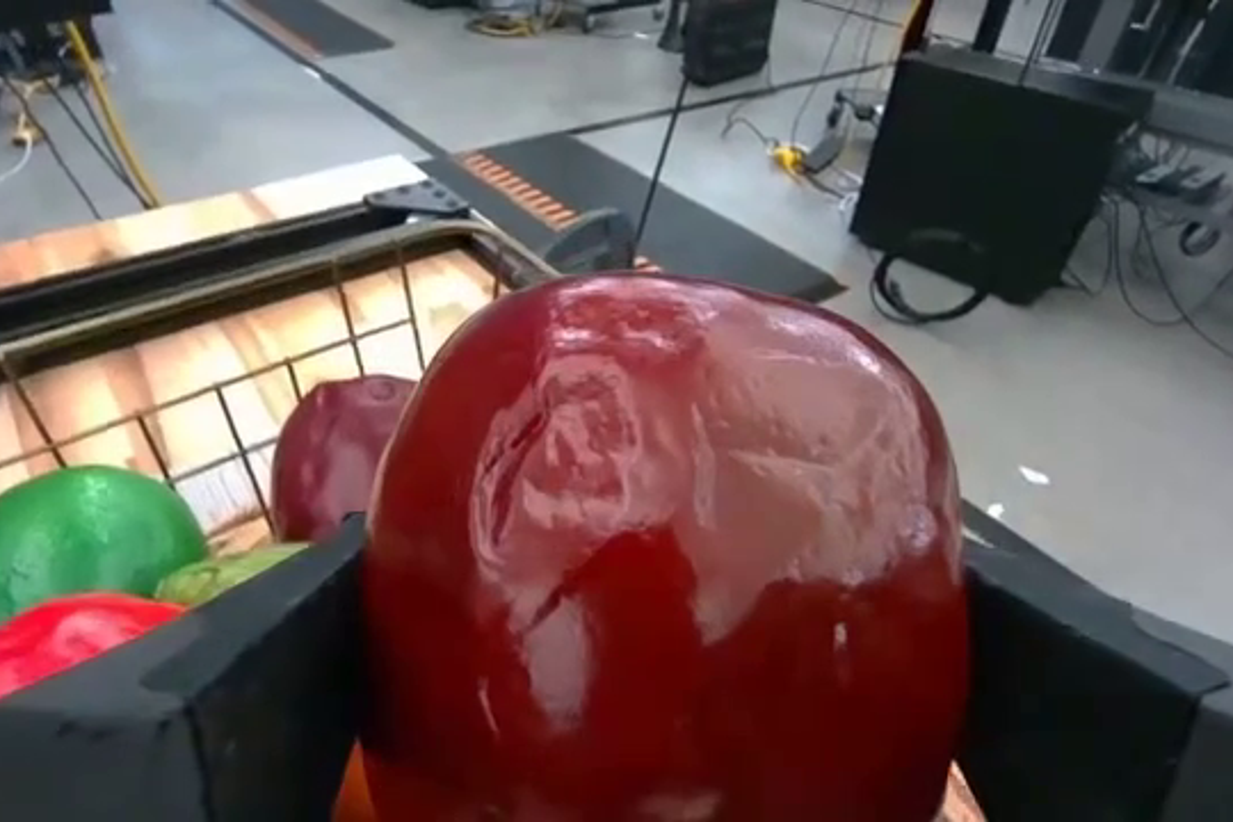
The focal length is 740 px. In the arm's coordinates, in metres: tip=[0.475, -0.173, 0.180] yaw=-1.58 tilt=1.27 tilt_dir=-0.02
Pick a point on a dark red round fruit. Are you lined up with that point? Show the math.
Dark red round fruit: pixel (663, 537)
Going straight down, the gripper lands at: (648, 541)
Gap right in the picture ≈ -0.003 m
Gap up in the picture ≈ -0.029 m
Picture right, in the arm's axes = (cos(yaw), sin(yaw)) = (cos(-1.58), sin(-1.58)) = (-0.009, -1.000)
Picture up, in the arm's axes = (-sin(yaw), cos(yaw)) = (1.000, -0.009)
Move = gap right × picture right + gap up × picture up = -0.003 × (-0.009, -1.000) + (-0.029) × (1.000, -0.009) = (-0.029, 0.003) m
Goal = tip + move = (0.475, -0.173) + (-0.029, 0.003) = (0.446, -0.170) m
Distance to move = √((-0.029)² + 0.003²) = 0.029 m
Lined up (within 0.02 m)? 0.029 ≥ 0.02, so no
